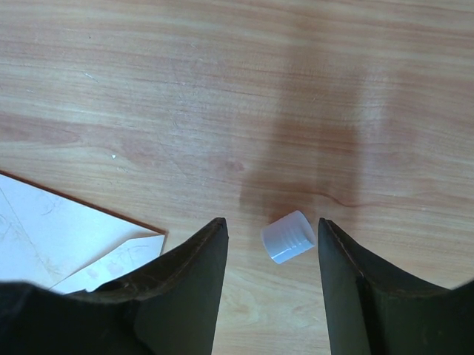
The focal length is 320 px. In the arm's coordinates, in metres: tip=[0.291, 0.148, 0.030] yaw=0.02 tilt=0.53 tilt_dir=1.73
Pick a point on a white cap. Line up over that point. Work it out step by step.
White cap: at (287, 236)
Going straight down, the gripper lands at: (263, 199)
Offset right in the image ≈ 0.013 m
Offset up in the image ≈ -0.014 m
Image right, in the arm's axes = (cos(yaw), sin(yaw)) = (cos(0.02), sin(0.02)) = (1.000, 0.020)
Image up, in the arm's axes = (-sin(yaw), cos(yaw)) = (-0.020, 1.000)
Move = offset right × image right + offset up × image up = 0.013 × (1.000, 0.020) + (-0.014) × (-0.020, 1.000) = (0.013, -0.014) m
Goal = tip + move = (0.291, 0.148) + (0.013, -0.014) = (0.304, 0.134) m
Length of the move = √(0.013² + (-0.014)²) = 0.019 m
Lined up before the move (within 0.02 m)? 0.019 < 0.02, so yes
